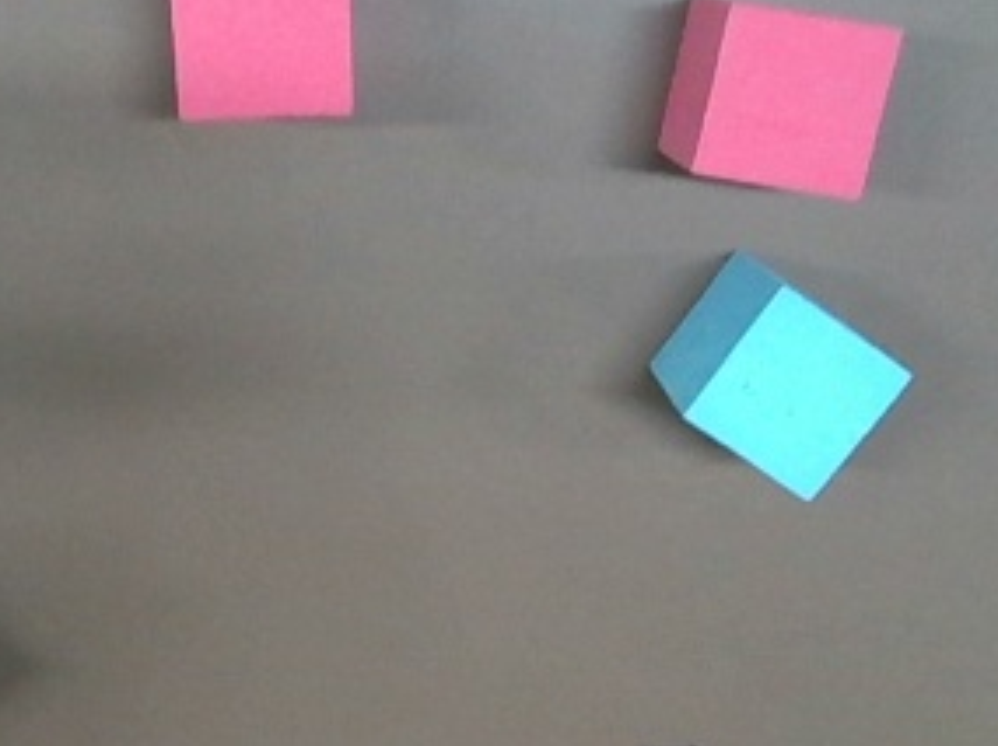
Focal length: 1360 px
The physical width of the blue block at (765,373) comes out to 7.5 centimeters.
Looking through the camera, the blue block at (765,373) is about 47.3 centimeters away.
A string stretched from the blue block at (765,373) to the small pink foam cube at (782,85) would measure 10.0 centimeters.
